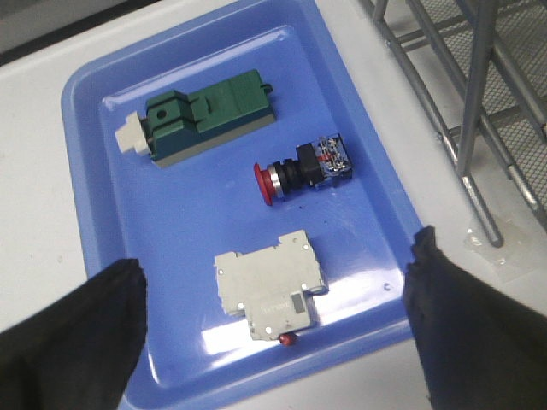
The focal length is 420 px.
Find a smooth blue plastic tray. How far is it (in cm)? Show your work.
Pixel: (183, 213)
Endpoints: (85, 256), (382, 148)
Size in pixels = sqrt((382 - 85)^2 + (256 - 148)^2) = 316 px
Real size ≈ 25.9 cm
Distance = focal length * real size / size in pixels = 420 * 25.9 / 316 = 34.4 cm
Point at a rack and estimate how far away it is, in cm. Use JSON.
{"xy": [489, 43], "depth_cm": 22.0}
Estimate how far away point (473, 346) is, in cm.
7.8
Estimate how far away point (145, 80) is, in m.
0.427
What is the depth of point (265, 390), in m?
0.290
